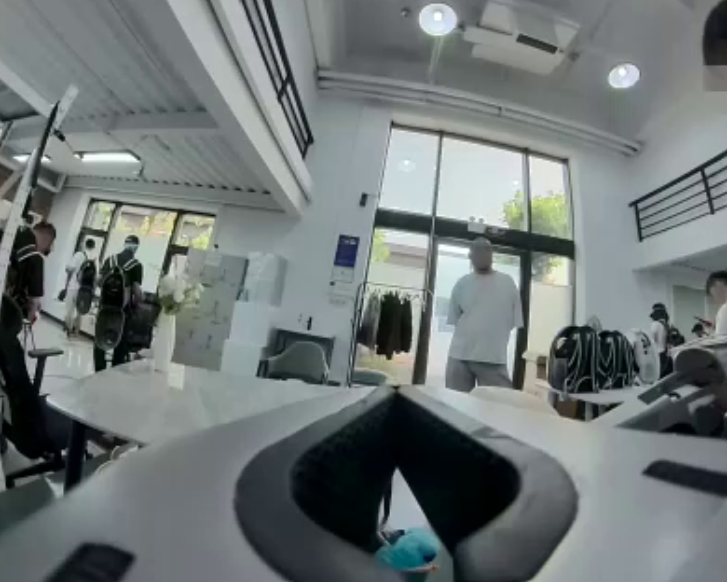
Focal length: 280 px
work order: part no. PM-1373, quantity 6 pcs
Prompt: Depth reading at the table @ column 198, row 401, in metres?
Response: approx. 0.80 m

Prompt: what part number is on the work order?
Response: PM-1373

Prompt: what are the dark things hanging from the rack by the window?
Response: clothes

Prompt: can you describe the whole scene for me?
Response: it's a bright, white-walled indoor space with tall windows, a high ceiling and railings on an upper level. several people are standing around, some wearing backpacks, and there are white tables, chairs and a rack of dark clothes. a dark gripper-like shape fills the bottom of the view.

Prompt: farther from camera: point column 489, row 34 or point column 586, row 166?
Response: point column 586, row 166

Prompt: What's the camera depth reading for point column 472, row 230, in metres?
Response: approx. 4.12 m

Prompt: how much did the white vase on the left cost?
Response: can't tell from the photo

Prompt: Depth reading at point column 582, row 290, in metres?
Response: approx. 3.80 m

